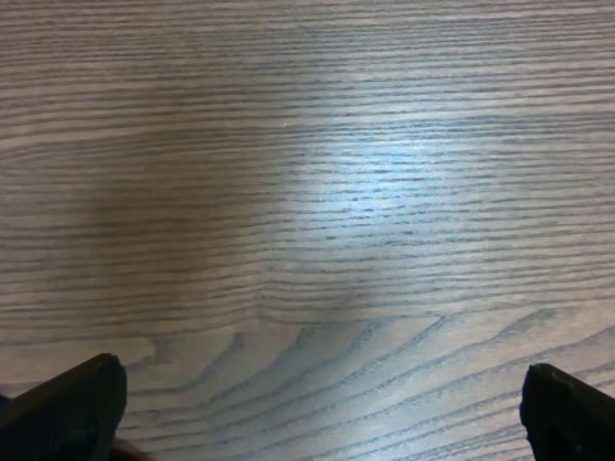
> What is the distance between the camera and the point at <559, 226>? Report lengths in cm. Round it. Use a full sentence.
The point at <559, 226> has a depth from the camera of 19 cm.
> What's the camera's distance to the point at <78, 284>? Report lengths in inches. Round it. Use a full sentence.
The point at <78, 284> is at a depth of 7 in.
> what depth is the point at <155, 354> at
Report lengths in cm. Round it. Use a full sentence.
Measured from the camera, the point at <155, 354> is 19 cm away.
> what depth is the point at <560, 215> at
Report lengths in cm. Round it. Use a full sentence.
The range from the camera to the point at <560, 215> is 19 cm.
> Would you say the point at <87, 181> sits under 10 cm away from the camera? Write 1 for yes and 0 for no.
0
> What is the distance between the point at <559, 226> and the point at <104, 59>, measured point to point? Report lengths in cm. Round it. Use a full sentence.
From the point at <559, 226> to the point at <104, 59> it is 21 cm.
